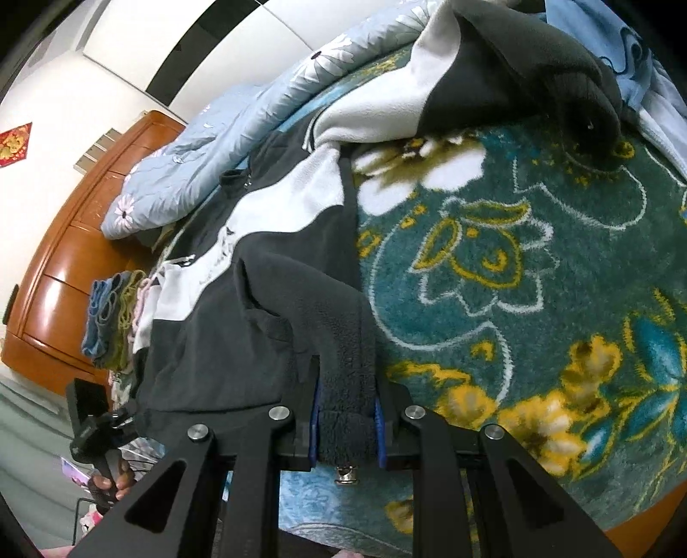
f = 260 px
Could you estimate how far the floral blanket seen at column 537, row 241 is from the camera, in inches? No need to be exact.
About 4 inches

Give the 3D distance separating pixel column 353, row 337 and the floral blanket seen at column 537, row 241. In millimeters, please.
About 101 millimeters

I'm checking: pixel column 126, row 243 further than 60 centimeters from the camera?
Yes

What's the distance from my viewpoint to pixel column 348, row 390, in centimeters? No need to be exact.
About 10 centimeters

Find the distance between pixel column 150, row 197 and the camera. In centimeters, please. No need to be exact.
About 73 centimeters

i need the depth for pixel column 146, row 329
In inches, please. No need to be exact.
About 16 inches

